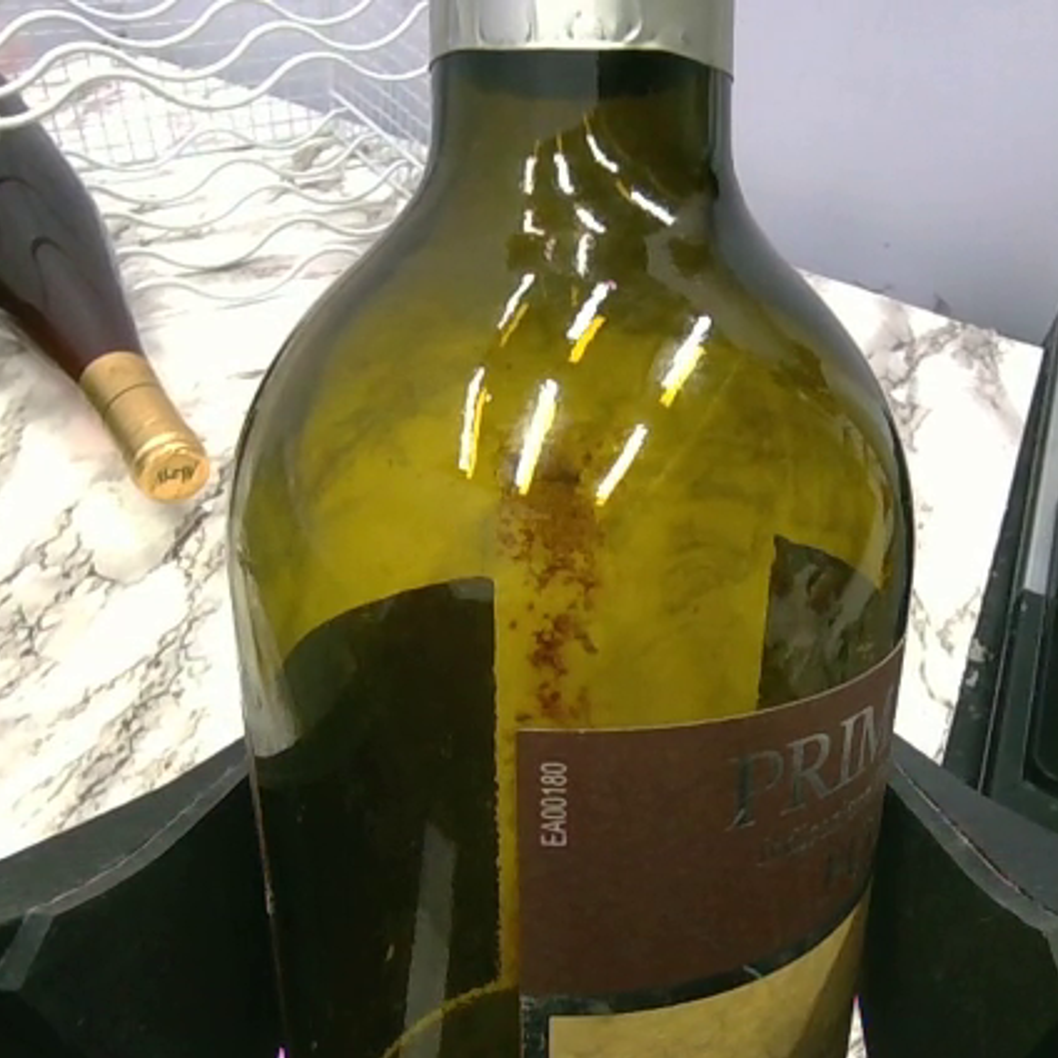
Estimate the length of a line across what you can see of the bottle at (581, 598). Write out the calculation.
True size ≈ 6.6 cm
Opposite edges: (235, 598), (907, 598)
Size in pixels = 907 - 235 = 672 px
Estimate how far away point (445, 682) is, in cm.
8.1
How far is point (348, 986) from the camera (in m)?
0.093
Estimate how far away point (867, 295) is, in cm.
61.6
